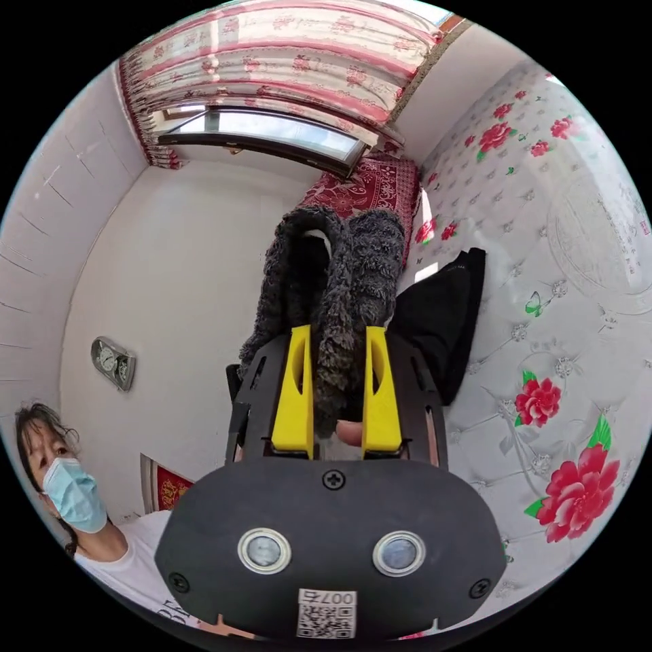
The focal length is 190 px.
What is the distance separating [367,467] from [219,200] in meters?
1.625

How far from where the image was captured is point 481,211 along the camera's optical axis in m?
0.357

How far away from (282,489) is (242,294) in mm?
1149

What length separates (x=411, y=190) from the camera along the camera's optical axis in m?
0.770

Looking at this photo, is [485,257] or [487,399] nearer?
[487,399]

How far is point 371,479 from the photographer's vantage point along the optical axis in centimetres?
4.4

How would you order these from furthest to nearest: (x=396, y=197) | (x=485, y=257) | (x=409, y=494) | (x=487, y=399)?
(x=396, y=197) → (x=485, y=257) → (x=487, y=399) → (x=409, y=494)

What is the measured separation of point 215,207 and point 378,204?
1108 millimetres

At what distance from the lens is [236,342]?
1.012 metres

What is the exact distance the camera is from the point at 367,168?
761 millimetres

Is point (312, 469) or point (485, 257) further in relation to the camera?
point (485, 257)

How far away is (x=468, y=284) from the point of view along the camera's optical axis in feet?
1.030

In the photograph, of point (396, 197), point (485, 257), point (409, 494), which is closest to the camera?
point (409, 494)

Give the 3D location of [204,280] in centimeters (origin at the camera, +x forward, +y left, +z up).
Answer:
(99.2, 75.0, 32.1)

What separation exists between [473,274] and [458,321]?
0.137 m

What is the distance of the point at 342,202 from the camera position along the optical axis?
2.513 feet

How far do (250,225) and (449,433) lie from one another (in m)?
1.413

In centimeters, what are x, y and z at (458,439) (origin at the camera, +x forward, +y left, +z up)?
(26.5, -23.6, -19.1)

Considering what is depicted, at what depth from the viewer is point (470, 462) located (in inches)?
8.63

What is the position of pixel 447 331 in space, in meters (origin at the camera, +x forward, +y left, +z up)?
(0.280, -0.198, 0.002)

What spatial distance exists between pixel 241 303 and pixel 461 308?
1.063 m

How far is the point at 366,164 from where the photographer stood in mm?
765

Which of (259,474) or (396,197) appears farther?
(396,197)
